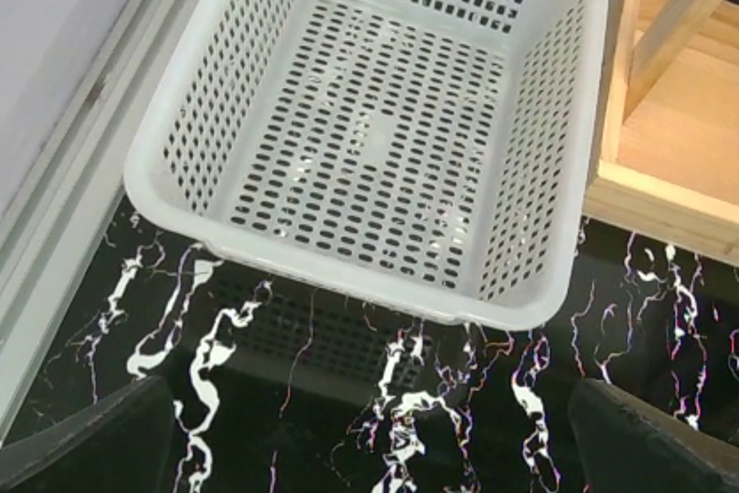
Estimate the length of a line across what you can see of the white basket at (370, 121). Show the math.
Physical span ≈ 27.0 cm
Edge pixels: (187, 26), (591, 145)
Apparent span = √((591 - 187)² + (145 - 26)²) = 421 px
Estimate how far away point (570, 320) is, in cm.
52.0
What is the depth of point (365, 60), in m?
0.574
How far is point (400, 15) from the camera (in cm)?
59.8
